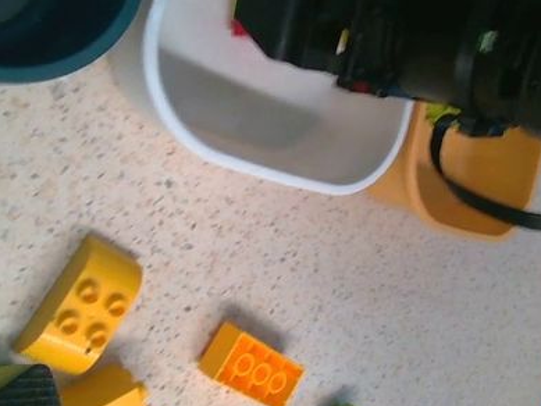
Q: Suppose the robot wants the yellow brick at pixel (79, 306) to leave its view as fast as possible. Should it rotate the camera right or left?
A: right
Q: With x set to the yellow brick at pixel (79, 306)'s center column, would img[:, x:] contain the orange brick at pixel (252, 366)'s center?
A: yes
